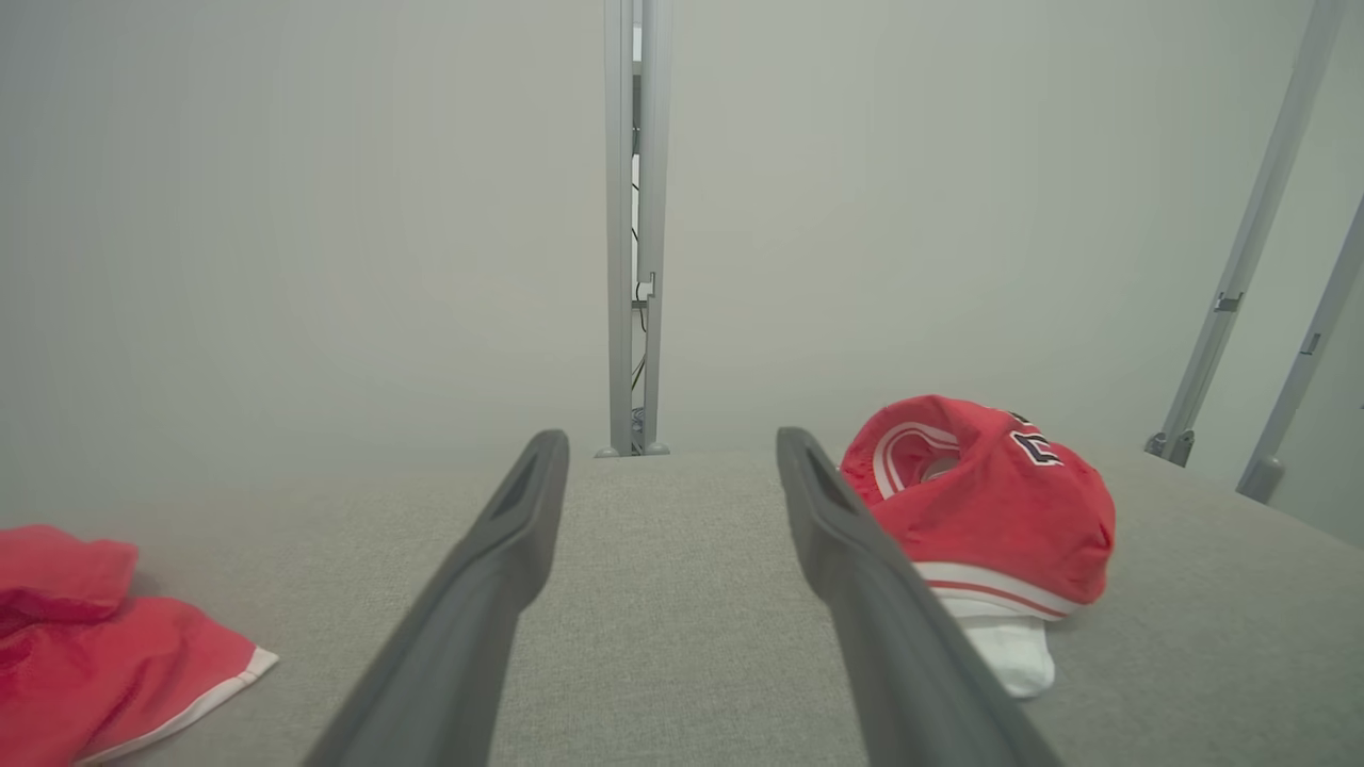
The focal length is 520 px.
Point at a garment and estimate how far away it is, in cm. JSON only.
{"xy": [987, 499], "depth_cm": 28.2}
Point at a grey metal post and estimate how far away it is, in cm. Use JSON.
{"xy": [1176, 424], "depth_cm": 94.0}
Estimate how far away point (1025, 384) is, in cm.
86.7
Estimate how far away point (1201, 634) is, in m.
0.303
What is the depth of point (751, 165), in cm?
68.0
